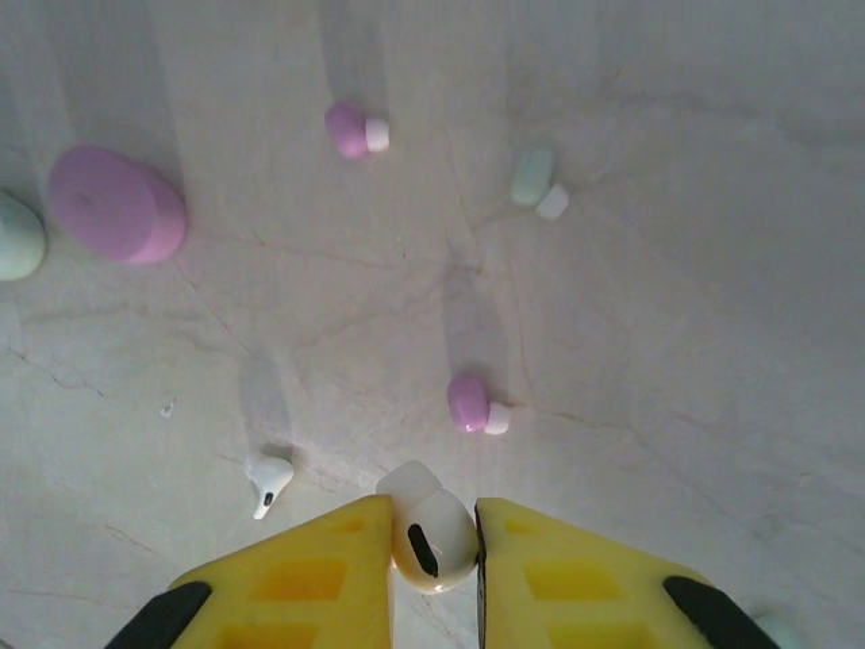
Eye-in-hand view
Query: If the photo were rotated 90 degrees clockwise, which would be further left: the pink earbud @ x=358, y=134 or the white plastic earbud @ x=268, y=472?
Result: the white plastic earbud
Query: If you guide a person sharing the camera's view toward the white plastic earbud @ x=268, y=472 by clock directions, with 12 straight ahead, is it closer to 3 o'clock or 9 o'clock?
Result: 9 o'clock
